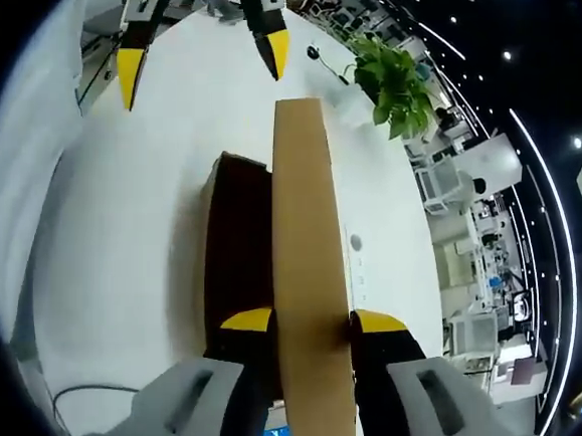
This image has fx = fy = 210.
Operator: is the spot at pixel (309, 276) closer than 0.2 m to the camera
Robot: yep
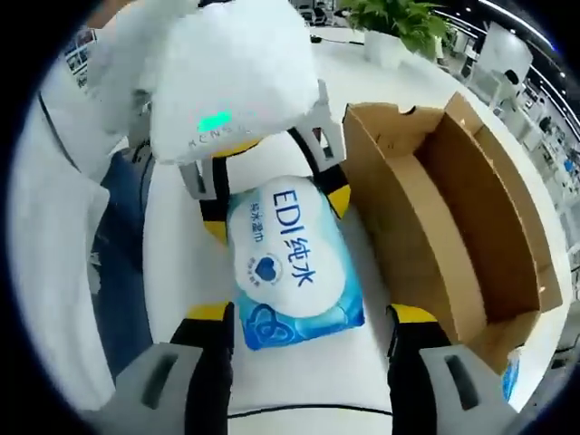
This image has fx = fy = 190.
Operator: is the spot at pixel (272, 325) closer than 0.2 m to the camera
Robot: yep
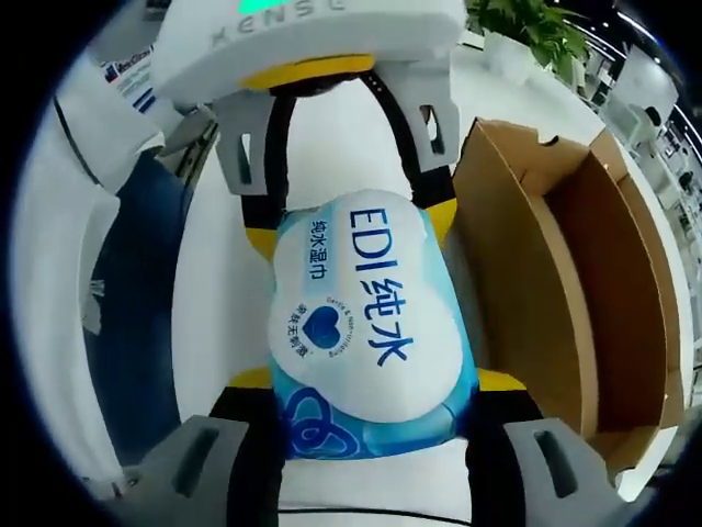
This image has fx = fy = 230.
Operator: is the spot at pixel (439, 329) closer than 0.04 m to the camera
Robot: nope
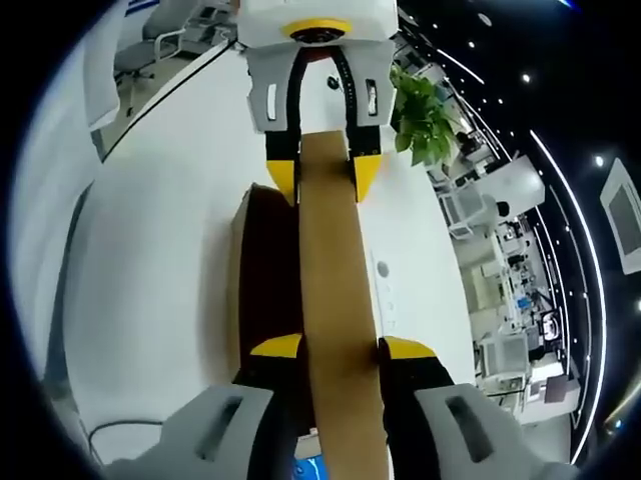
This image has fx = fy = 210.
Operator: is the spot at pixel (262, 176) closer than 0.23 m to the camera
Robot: nope
